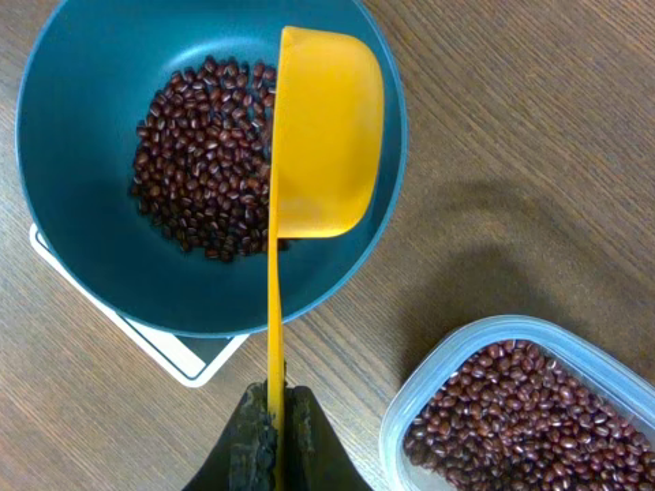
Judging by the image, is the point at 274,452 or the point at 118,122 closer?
the point at 274,452

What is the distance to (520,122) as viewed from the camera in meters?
0.280

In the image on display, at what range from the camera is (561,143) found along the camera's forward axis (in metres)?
0.281

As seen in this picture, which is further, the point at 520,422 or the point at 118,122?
the point at 520,422

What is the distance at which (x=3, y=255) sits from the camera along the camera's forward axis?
0.290m

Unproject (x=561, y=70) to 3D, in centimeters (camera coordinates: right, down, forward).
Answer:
(13.9, -10.5, 27.8)

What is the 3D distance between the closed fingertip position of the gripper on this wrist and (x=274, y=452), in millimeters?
22

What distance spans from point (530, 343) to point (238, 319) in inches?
5.93

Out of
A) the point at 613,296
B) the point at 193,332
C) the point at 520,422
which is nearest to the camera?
the point at 193,332

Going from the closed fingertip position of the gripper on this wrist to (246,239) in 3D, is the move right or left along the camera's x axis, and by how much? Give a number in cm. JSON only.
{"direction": "left", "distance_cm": 3.6}

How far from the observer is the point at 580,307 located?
0.288 metres

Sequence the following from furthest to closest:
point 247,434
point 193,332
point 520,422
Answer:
point 520,422 → point 193,332 → point 247,434

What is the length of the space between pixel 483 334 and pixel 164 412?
0.708 feet

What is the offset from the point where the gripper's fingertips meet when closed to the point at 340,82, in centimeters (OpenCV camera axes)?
(1.3, -7.9, 2.8)

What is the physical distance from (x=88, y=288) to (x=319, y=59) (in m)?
0.142

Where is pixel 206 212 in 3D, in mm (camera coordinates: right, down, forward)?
(-68, -19, 243)

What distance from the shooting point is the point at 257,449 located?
65 millimetres

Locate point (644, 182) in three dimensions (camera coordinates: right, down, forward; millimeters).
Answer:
(189, -38, 283)

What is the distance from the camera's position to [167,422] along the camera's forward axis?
297 millimetres

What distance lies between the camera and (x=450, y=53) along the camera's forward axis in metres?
0.278

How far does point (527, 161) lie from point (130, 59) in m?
0.236

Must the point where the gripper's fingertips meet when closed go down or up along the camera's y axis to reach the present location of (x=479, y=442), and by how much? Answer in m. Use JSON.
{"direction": "down", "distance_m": 0.077}

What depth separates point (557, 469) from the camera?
26.3 centimetres

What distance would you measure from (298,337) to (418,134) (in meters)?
0.150

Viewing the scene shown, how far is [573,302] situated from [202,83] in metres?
0.258

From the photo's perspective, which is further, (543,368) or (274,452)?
(543,368)

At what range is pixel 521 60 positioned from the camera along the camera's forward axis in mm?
278
